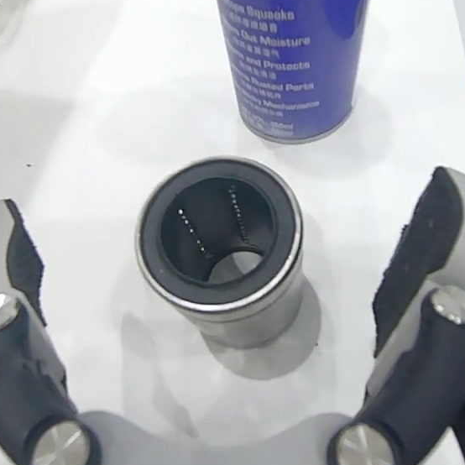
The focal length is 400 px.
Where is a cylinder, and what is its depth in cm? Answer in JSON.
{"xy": [220, 233], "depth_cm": 16.2}
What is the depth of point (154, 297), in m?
0.186
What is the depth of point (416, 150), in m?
0.201
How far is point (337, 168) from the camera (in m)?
0.204
